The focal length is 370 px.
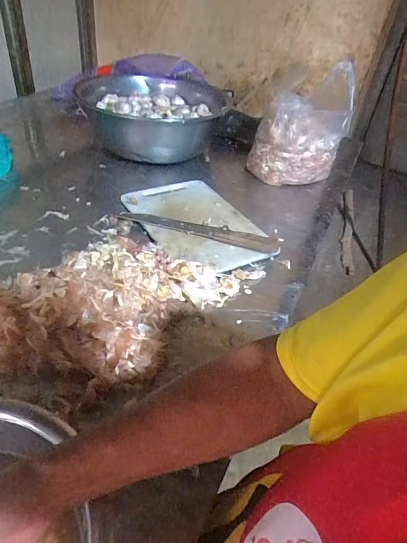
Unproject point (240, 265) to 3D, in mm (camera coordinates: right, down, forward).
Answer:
(75, -12, 752)

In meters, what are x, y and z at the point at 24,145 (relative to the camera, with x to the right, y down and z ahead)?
(-0.521, -0.368, 1.072)

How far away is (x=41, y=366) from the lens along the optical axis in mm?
522

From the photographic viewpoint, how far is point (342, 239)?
6.626 feet

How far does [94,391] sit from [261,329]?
0.960ft

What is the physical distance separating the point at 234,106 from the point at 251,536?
1343mm

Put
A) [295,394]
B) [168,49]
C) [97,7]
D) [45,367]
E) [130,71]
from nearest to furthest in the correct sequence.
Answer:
1. [295,394]
2. [45,367]
3. [130,71]
4. [97,7]
5. [168,49]

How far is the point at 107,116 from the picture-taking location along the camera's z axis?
0.91 metres

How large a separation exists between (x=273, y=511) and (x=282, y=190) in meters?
0.88

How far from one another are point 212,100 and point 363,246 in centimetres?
134.4

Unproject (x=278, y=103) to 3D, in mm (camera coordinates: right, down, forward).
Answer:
(204, -458, 1002)

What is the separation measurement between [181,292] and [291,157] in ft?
1.81

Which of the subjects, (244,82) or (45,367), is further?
(244,82)

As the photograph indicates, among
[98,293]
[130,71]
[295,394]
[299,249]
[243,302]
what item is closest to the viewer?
[295,394]

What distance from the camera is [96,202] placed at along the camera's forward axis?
852 millimetres

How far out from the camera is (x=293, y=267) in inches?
30.72

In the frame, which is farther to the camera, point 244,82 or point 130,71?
point 244,82

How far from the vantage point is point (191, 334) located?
0.61 meters

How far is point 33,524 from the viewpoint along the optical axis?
0.29 meters

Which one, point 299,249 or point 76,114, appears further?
point 76,114

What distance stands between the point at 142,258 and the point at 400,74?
181.5 cm

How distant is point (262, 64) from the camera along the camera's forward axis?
1.37 m

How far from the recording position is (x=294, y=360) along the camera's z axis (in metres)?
0.31
